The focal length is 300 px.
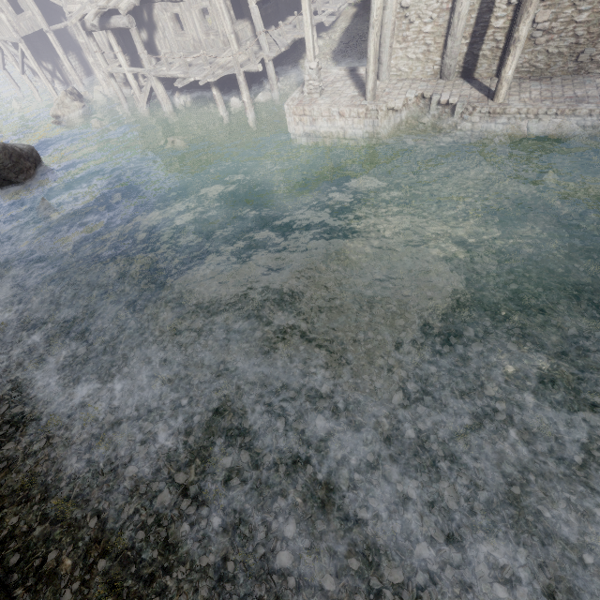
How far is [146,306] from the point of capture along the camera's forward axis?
370 inches

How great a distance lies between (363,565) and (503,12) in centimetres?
1672

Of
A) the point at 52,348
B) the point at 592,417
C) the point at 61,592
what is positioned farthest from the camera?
the point at 52,348

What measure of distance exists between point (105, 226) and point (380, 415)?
13.3 meters

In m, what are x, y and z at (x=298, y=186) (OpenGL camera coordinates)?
(-0.06, 4.65, -12.24)

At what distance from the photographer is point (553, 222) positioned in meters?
8.71

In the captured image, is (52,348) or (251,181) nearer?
(52,348)

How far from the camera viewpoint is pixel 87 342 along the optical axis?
8.70 metres

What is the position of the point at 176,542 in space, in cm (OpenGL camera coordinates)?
(-208, -408, -505)

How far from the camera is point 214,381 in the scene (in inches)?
285

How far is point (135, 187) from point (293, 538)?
15919mm

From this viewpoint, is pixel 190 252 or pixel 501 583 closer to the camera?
pixel 501 583

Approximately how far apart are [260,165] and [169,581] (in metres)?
13.7

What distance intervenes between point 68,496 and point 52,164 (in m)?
20.8

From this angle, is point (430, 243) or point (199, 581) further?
point (430, 243)

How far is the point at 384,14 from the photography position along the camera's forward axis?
459 inches

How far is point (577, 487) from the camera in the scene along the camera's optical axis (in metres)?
4.97

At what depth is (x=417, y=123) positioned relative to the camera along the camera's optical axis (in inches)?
498

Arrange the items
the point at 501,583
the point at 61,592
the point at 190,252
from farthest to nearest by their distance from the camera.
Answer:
1. the point at 190,252
2. the point at 61,592
3. the point at 501,583

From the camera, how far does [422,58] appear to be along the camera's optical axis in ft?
40.9

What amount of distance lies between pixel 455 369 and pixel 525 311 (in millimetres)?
2446

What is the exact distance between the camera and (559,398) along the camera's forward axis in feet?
19.3

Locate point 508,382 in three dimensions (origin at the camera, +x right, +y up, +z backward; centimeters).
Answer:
(433, -170, -623)
